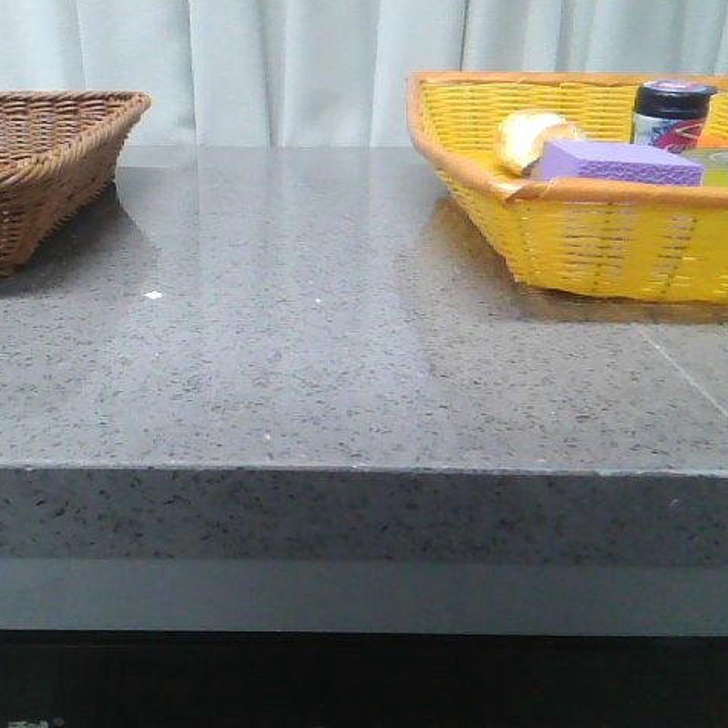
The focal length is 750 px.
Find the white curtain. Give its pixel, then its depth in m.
(213, 69), 0.798 m
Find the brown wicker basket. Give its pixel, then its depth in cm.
(63, 147), 66.9 cm
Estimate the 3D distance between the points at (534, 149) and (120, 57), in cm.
45.7
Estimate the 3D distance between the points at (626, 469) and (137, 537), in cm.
16.7
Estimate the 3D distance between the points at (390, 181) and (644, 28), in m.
0.30
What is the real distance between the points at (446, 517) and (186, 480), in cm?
8.9
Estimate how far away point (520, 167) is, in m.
0.58
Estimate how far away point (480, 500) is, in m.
0.25
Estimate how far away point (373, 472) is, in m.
0.25
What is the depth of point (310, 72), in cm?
80.1
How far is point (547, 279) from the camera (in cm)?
36.9
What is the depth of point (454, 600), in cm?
29.5
